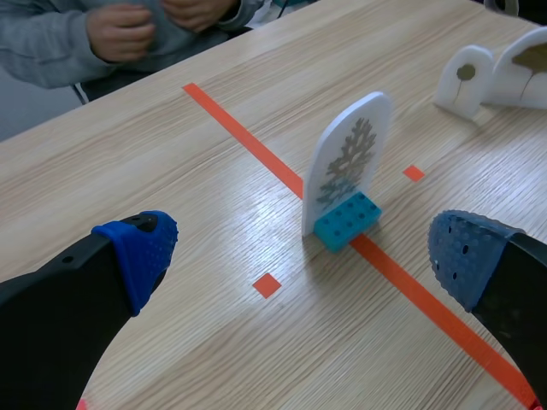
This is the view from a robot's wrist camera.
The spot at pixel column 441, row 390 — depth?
around 0.263 metres
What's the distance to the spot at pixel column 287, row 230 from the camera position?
around 0.352 metres
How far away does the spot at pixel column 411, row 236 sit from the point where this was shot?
around 0.341 metres
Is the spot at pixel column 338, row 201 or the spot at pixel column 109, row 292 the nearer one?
the spot at pixel column 109, row 292
